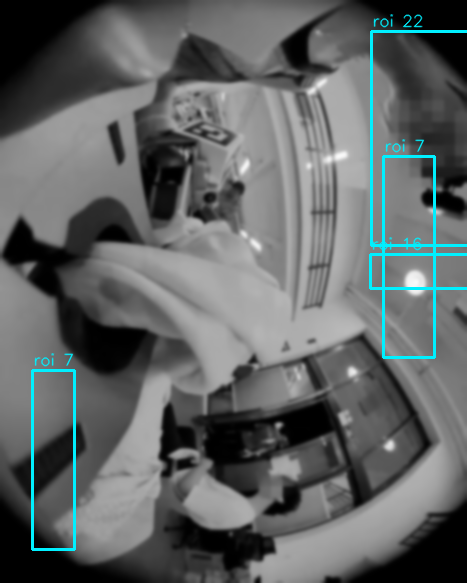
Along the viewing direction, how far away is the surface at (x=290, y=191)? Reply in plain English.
Looks like 1.98 m.
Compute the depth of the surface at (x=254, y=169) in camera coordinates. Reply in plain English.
I'd estimate 3.11 m.
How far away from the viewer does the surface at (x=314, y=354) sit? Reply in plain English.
Estimated at 2.86 m.
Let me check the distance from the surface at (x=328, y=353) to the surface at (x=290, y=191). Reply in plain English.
They're about 3.74 m apart.
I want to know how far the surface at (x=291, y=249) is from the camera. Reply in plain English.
2.56 m from the camera.
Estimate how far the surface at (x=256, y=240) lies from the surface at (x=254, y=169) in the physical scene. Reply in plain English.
About 2.27 m, straight-line.
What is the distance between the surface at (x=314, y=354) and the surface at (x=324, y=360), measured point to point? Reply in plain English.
My estimate is 0.32 m.
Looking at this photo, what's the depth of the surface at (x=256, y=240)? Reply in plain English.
Depth: 4.66 m.
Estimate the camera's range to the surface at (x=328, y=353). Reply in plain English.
2.87 m.
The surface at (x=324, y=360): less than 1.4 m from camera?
No.
